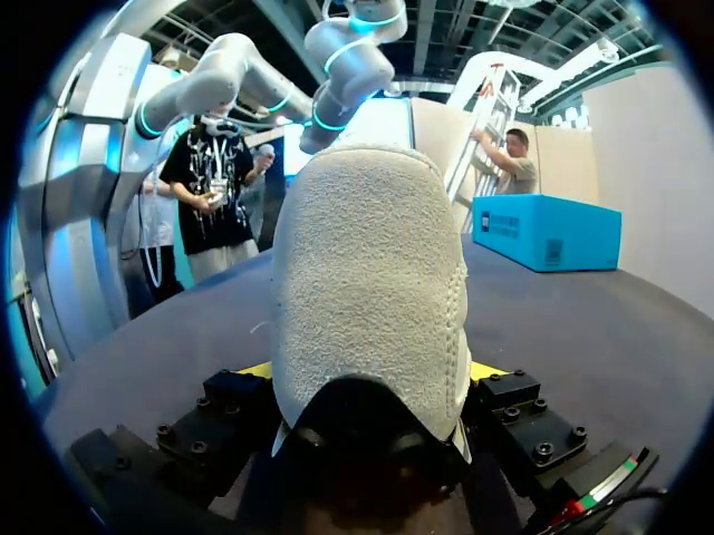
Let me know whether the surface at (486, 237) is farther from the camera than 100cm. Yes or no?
No.

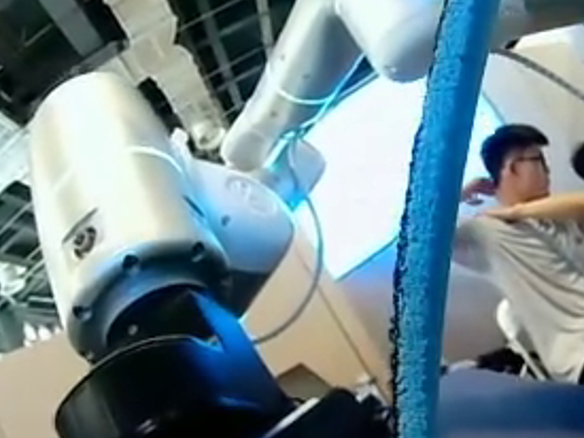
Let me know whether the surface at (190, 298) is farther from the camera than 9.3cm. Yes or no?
Yes.

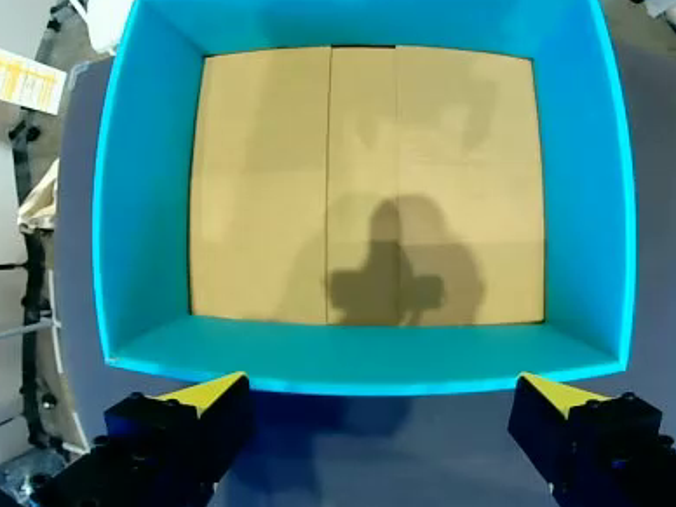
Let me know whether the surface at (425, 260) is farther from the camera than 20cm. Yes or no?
Yes.

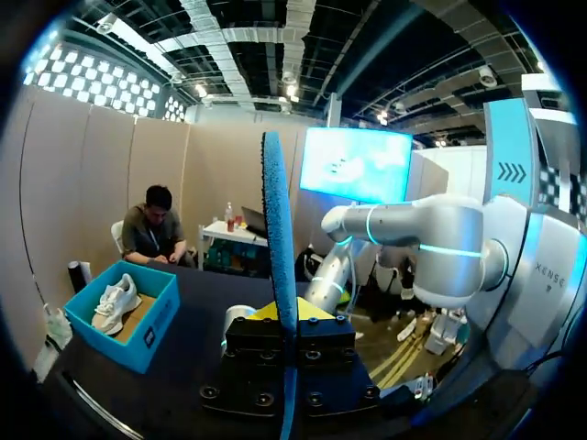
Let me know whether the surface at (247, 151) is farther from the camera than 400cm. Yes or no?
No.

